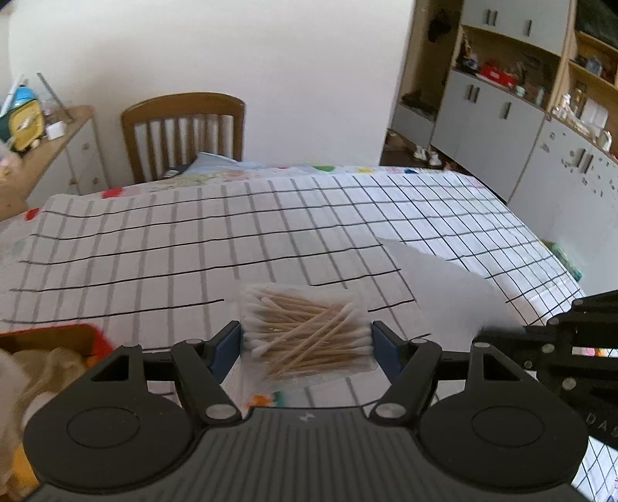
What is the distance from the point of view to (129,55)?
0.667 m

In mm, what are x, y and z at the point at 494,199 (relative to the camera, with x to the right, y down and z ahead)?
(429, -134, 549)

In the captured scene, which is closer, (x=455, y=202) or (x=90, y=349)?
(x=90, y=349)

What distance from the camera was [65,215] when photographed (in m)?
0.330

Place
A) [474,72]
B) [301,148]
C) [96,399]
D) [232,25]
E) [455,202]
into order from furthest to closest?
1. [474,72]
2. [301,148]
3. [232,25]
4. [455,202]
5. [96,399]

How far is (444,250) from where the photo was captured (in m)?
0.390

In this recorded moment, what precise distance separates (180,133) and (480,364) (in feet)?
3.565

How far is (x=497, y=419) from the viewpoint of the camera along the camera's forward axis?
0.048 meters

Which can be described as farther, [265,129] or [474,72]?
[474,72]

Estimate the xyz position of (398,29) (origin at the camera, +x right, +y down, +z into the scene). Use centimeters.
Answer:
(39.8, -98.6, 91.4)

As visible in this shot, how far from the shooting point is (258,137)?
1.097 meters

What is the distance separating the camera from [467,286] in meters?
0.342

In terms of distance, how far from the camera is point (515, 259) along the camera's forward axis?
399 millimetres

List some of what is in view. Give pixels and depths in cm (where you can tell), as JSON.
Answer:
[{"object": "checked tablecloth", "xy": [193, 239], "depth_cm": 34.8}, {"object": "red box", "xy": [58, 340]}, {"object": "tissue", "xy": [437, 286], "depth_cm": 33.8}, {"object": "wooden chair", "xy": [185, 131], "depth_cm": 91.0}]

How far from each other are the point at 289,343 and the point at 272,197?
0.326 m

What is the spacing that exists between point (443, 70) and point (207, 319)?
2.996 m

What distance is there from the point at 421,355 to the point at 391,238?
0.322 meters

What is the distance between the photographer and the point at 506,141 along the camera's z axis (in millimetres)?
1648
